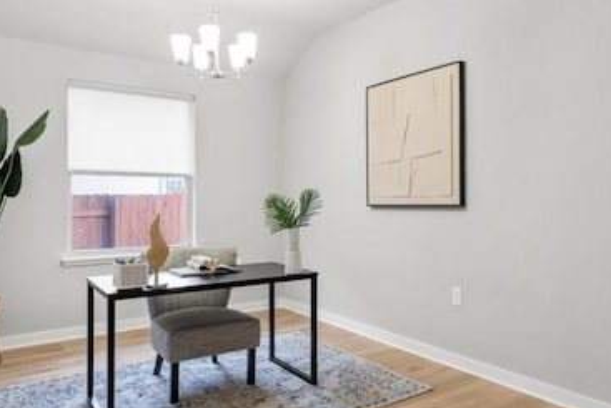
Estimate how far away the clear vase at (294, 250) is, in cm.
332.3
